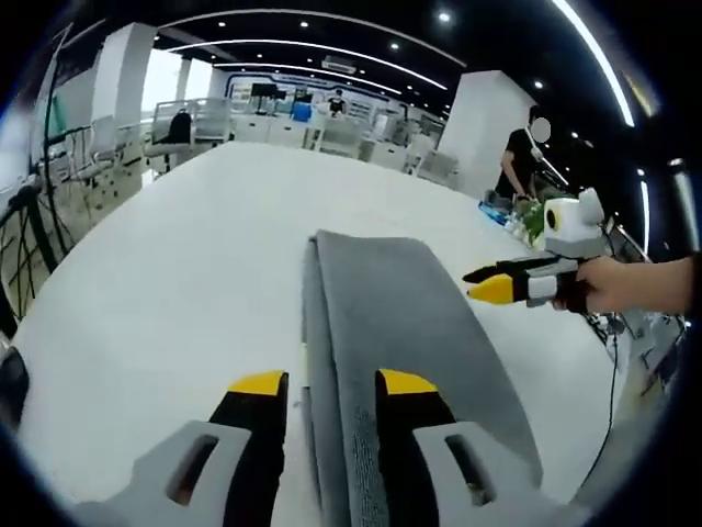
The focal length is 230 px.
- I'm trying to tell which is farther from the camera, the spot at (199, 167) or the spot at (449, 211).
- The spot at (449, 211).
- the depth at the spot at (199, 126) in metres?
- Approximately 1.877 metres.
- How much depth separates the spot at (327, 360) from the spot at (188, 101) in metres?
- Approximately 1.488 metres.
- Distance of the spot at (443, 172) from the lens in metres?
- Approximately 2.605 metres.
